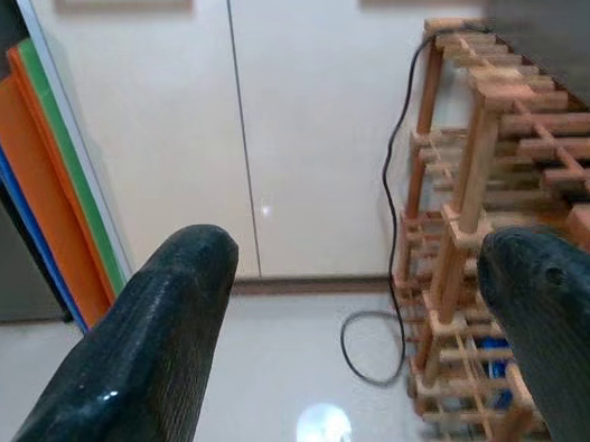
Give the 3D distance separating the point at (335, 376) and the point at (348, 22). roughly 66.6 cm
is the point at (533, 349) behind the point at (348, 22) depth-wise no
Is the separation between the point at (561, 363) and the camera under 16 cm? yes
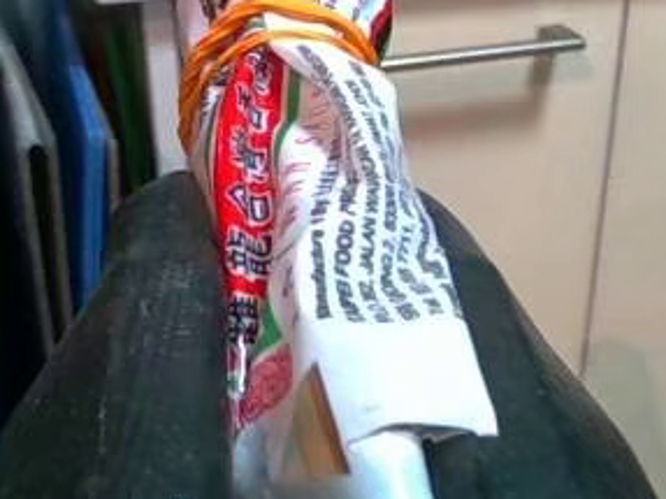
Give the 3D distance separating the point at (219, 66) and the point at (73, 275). roughly 40.6 cm
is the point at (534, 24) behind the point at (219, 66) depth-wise yes
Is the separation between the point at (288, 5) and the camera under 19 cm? yes
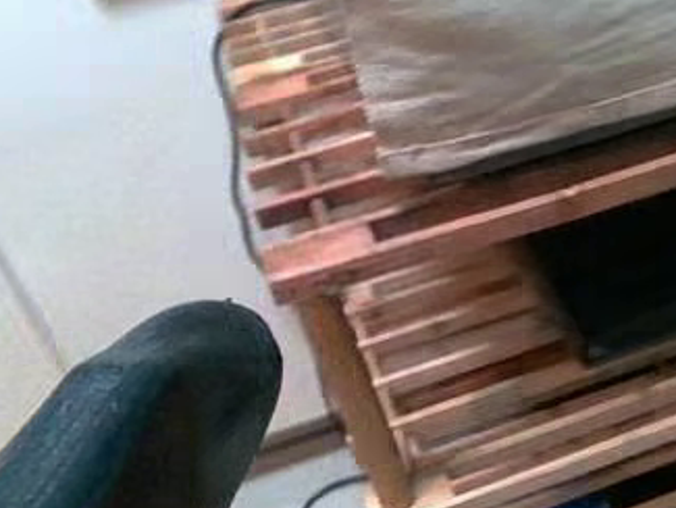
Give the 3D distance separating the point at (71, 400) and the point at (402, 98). roughly 33.6 cm
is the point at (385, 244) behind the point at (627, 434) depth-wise no
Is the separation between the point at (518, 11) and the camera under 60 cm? yes
